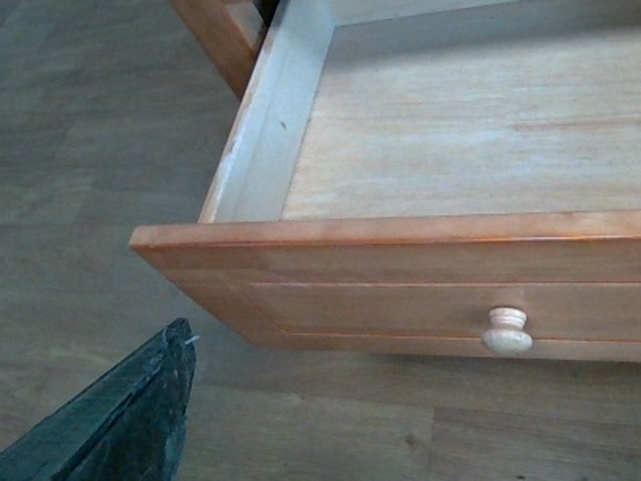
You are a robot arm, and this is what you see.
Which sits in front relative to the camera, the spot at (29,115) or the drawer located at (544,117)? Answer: The drawer located at (544,117) sits closer.
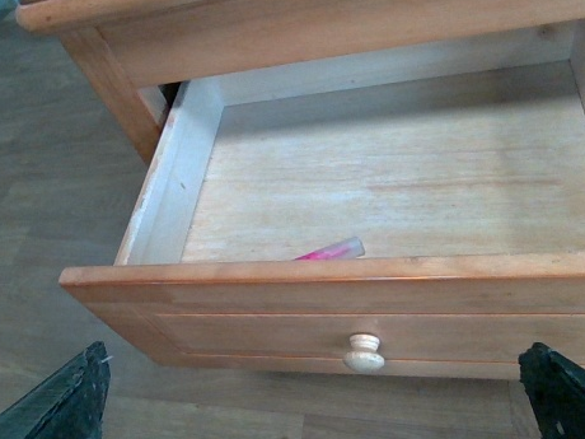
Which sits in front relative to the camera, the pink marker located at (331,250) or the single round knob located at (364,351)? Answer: The single round knob sits closer.
